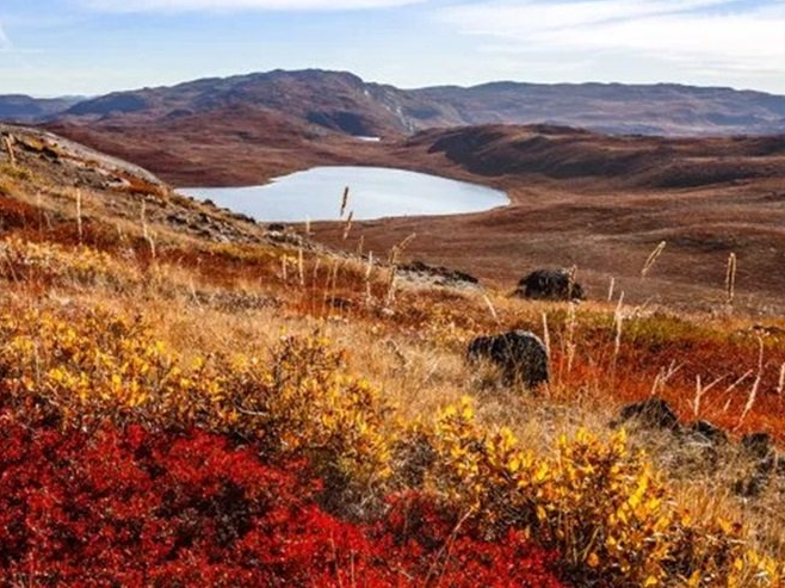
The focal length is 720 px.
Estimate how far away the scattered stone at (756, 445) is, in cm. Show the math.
Opposite edges: (740, 443), (772, 443)
True size ≈ 33.3 cm
Apparent size = 772 − 740 = 32 px
Distance from the camera = focal length × true size / apparent size = 720 × 33.3 / 32 = 749.2 cm
